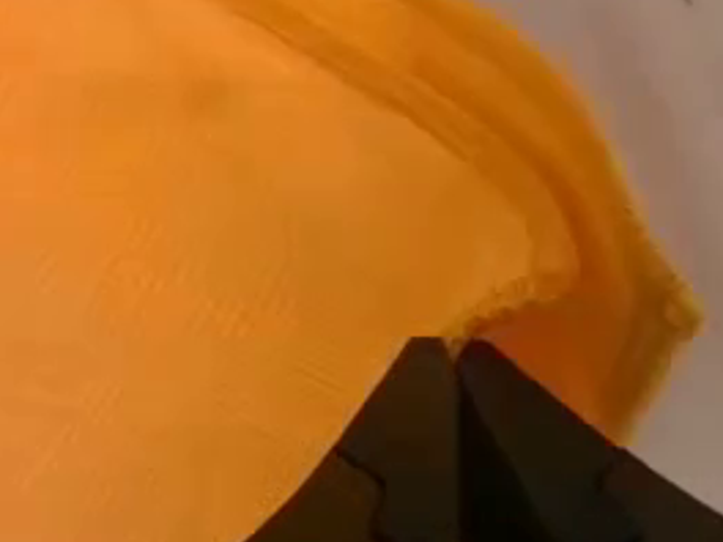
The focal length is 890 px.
How far into the scene is the spot at (579,494), counting from the camera? Answer in a sentence.
In this image, the depth of the spot at (579,494) is roughly 2.7 inches.
How far into the scene is the spot at (80,483), counting from the camera? Answer in a sentence.
In this image, the depth of the spot at (80,483) is roughly 5.5 inches.
How far into the scene is the spot at (587,472), counting from the camera? Answer in a sentence.
In this image, the depth of the spot at (587,472) is roughly 2.8 inches.
How far into the scene is the spot at (590,453), counting from the camera? Answer in a sentence.
In this image, the depth of the spot at (590,453) is roughly 3.0 inches.
